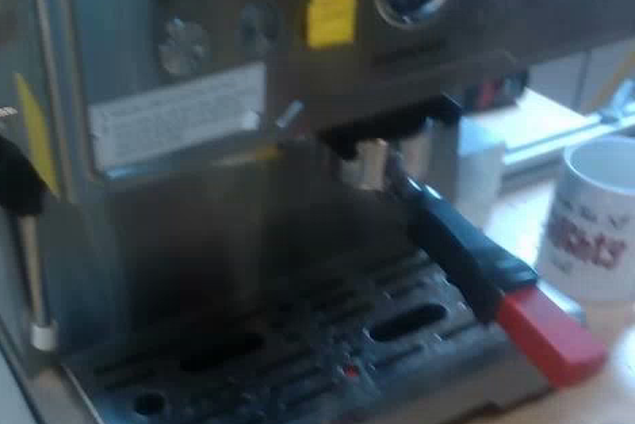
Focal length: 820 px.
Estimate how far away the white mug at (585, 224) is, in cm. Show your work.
Real size ≈ 11.3 cm
Edge pixels: (585, 144), (585, 301)
Size in pixels = 301 - 144 = 157 px
Depth = focal length * real size / size in pixels = 820 * 11.3 / 157 = 59.0 cm
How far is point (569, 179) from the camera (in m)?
0.575
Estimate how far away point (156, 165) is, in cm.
30.2
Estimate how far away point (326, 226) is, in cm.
53.4
